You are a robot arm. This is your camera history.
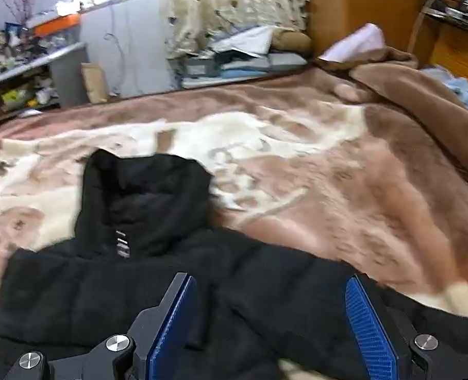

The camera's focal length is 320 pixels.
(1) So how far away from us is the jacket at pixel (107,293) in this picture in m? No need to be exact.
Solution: 0.42
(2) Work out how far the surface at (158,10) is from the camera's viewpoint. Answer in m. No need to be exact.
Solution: 1.75
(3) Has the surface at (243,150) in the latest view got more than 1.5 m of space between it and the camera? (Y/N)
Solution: N.
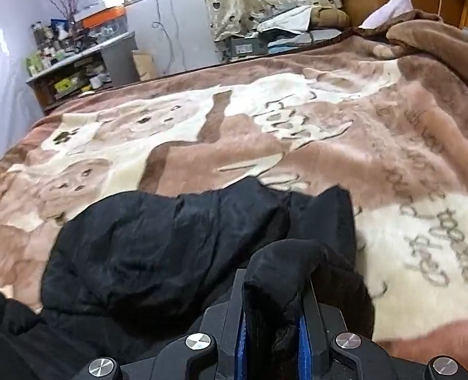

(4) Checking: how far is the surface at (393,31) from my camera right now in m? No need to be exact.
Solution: 0.79
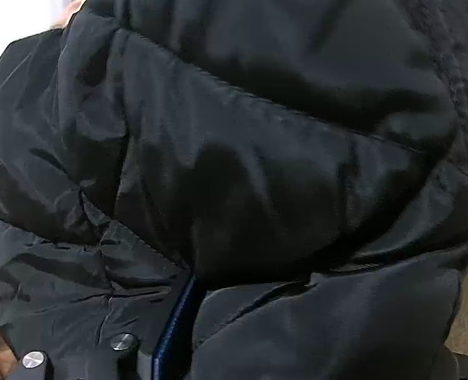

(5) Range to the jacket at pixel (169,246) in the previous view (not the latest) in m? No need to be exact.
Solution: 0.38
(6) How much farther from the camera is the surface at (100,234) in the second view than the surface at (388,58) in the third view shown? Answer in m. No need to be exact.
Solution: 0.36
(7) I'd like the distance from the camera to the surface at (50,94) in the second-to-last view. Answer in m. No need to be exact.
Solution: 2.00
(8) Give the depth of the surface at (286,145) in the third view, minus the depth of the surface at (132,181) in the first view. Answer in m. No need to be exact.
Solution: -0.57
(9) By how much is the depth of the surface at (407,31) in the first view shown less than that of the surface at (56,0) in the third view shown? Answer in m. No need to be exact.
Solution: 0.52
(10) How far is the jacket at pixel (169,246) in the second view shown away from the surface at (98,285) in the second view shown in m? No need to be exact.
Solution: 0.11
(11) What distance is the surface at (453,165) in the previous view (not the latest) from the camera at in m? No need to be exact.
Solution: 0.47
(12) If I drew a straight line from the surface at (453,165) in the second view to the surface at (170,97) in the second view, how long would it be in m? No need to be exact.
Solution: 0.98
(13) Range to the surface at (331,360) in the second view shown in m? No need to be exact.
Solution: 0.07
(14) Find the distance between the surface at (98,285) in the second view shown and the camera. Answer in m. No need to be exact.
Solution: 0.36
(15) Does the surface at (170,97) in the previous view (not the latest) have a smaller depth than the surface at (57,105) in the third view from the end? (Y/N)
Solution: Y.
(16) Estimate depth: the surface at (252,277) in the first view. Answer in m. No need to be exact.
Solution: 0.45
